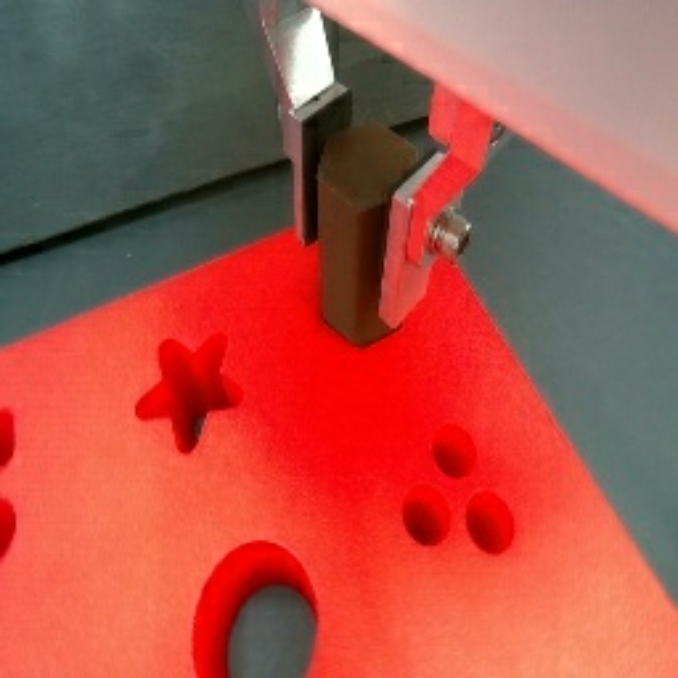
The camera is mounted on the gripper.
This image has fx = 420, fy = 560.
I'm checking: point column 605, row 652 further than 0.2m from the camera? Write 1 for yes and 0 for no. 0
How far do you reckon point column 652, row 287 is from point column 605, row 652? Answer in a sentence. A straight line from point column 652, row 287 to point column 605, row 652 would be 0.186m long.
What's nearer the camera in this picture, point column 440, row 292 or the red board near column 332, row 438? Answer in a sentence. Of the two, point column 440, row 292 and the red board near column 332, row 438, the one nearest the camera is the red board near column 332, row 438.
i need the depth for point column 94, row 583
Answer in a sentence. The picture puts point column 94, row 583 at a depth of 0.122m.
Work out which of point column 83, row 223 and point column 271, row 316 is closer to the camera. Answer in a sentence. In this photo, of point column 83, row 223 and point column 271, row 316, the one closer to the camera is point column 271, row 316.
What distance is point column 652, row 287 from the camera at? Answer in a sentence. The distance between the lens and point column 652, row 287 is 0.237m.
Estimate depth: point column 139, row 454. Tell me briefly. The depth of point column 139, row 454 is 0.140m.
